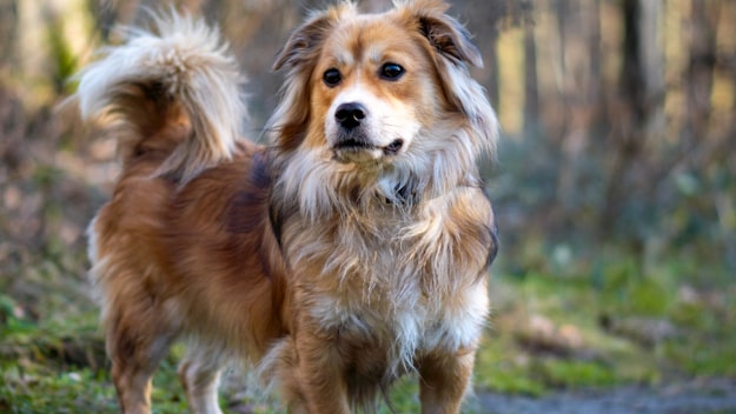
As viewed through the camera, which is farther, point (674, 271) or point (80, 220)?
point (674, 271)

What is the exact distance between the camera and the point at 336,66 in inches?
151

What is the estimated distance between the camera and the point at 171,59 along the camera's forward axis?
14.9 feet

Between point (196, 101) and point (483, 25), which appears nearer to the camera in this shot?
point (196, 101)

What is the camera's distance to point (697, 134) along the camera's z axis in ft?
35.6

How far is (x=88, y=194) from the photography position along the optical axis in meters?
7.62

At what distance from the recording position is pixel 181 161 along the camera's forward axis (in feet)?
15.0

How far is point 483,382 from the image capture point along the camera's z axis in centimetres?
636

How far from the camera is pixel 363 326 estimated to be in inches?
142

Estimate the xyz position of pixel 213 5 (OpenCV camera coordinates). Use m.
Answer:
(-1.39, -1.82, 8.69)

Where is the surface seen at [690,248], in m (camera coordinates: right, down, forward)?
(3.57, 0.47, 10.92)

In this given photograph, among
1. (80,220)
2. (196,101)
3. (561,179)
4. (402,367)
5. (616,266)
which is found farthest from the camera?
(561,179)

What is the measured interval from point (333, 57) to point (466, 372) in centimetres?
136

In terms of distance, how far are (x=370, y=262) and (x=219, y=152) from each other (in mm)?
1258

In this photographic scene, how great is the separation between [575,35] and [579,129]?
50.3ft

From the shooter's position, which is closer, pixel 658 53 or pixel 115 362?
pixel 115 362

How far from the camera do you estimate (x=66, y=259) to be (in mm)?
6243

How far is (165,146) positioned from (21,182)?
283cm

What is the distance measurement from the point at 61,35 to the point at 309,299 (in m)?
5.79

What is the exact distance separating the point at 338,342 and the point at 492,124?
3.60 ft

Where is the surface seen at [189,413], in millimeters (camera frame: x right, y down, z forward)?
(-899, 1038, 4824)

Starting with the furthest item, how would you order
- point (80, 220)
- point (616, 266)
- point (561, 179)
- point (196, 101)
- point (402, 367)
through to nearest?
point (561, 179), point (616, 266), point (80, 220), point (196, 101), point (402, 367)

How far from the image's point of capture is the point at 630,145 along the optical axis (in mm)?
10233
